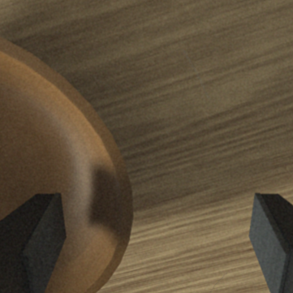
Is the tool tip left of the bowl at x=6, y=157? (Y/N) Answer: N.
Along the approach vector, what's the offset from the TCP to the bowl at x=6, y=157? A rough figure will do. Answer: 1 centimetre.
